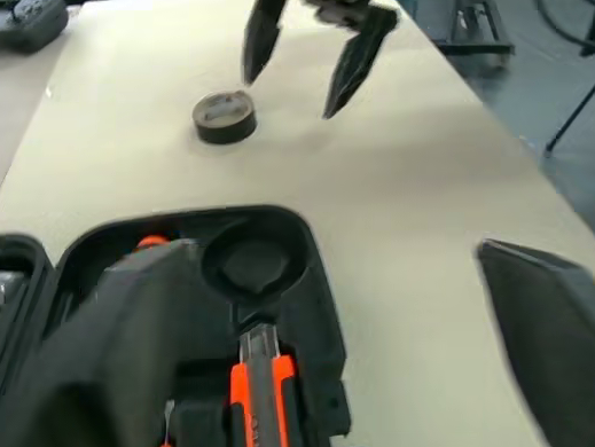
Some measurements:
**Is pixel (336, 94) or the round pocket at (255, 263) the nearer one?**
round pocket at (255, 263)

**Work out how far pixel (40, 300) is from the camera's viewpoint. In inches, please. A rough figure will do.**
8

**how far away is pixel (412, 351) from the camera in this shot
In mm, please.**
213

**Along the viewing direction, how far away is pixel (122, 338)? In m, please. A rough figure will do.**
0.07

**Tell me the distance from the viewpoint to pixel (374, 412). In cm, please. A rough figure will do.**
19

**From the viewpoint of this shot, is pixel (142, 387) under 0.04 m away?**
no

